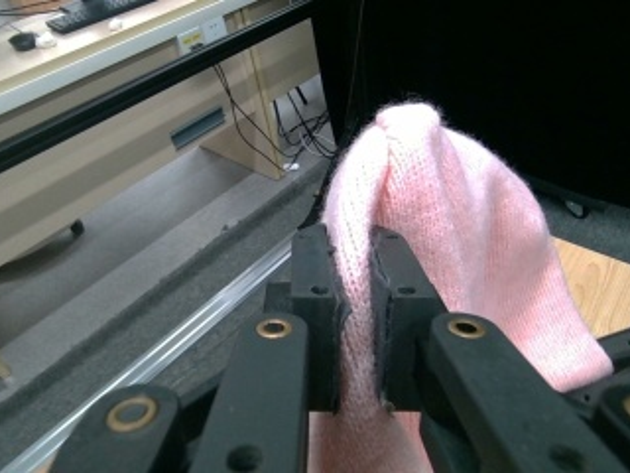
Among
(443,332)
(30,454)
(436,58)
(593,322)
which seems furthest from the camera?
(436,58)

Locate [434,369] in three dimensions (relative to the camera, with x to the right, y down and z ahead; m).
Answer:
(0.019, 0.021, 0.069)

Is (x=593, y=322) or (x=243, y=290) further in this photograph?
(x=243, y=290)

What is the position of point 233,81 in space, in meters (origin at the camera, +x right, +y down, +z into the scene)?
(-0.278, -0.524, 1.438)

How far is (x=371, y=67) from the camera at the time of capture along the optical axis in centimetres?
135.1

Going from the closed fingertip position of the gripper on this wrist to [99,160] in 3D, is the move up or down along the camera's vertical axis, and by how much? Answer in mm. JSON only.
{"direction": "up", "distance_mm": 225}

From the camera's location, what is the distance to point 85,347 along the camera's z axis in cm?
127.1

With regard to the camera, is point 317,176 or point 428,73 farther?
point 317,176

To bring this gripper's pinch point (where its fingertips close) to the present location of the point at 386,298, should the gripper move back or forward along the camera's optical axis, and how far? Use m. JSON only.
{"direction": "back", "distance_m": 0.033}

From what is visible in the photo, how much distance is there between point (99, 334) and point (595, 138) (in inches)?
61.02

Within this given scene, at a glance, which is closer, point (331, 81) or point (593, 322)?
point (593, 322)

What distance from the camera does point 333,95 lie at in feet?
4.764

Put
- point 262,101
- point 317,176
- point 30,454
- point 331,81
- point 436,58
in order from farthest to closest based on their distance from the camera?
1. point 317,176
2. point 262,101
3. point 331,81
4. point 436,58
5. point 30,454

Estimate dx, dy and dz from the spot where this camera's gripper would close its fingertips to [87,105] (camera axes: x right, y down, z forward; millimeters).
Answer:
(-442, -258, 687)

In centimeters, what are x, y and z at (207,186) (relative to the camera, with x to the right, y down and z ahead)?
(-45.5, -21.2, 179.1)

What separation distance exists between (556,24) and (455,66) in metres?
0.295

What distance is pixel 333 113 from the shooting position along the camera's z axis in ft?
4.930

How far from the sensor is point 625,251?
4.173ft

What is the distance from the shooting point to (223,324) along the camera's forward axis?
4.193 ft

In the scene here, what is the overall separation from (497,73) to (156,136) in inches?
40.50

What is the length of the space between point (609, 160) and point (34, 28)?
166.8cm

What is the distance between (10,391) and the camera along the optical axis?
1.196 meters

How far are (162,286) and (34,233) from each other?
1.346 ft

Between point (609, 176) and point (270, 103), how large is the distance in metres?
1.121

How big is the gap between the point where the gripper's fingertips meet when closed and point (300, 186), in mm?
1608

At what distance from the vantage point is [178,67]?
0.908 meters

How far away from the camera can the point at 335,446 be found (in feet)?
0.290
